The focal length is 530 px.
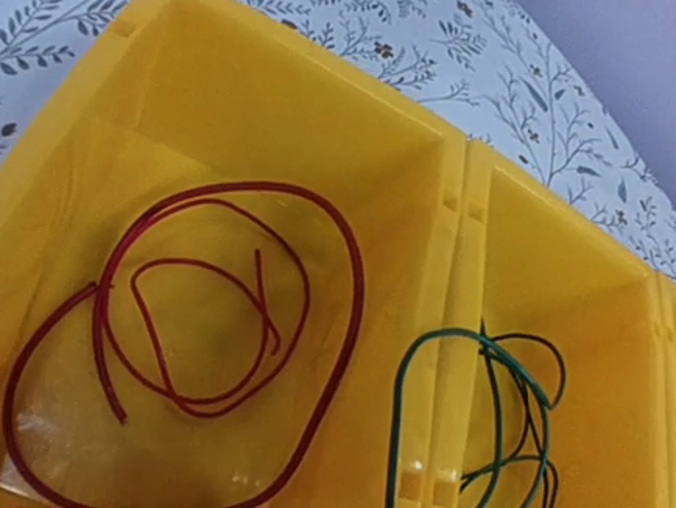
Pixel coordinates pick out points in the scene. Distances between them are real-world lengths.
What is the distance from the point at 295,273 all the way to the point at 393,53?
0.570 ft

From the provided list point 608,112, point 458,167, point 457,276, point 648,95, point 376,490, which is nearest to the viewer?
point 376,490

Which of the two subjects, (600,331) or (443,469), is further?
(600,331)

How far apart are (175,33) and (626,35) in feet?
1.49

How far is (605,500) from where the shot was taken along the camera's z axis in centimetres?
18.4

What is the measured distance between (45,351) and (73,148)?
2.83 inches

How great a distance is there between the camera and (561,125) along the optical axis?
1.268ft

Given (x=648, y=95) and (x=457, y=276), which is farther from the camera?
(x=648, y=95)

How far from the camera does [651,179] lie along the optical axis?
0.45 metres

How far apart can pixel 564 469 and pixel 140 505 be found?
0.18 metres

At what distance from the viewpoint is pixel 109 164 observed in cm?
18.3

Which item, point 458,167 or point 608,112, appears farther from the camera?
point 608,112

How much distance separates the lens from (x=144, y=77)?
0.536 ft

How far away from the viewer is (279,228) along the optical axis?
21.7 centimetres

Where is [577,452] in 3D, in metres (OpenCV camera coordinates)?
(0.107, 0.090, 0.212)

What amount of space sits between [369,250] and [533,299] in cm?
9.9

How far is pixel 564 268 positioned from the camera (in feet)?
0.72

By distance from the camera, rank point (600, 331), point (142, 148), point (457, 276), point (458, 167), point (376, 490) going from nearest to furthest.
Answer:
point (376, 490)
point (457, 276)
point (458, 167)
point (142, 148)
point (600, 331)

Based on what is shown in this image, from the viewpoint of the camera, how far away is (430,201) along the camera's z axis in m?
0.17

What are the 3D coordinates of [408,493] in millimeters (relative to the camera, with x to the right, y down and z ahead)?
(16, 57, 117)

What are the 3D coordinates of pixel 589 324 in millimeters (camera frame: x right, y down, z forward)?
(122, 34, 237)

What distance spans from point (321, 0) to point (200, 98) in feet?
0.54

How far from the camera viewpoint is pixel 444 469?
12.3cm
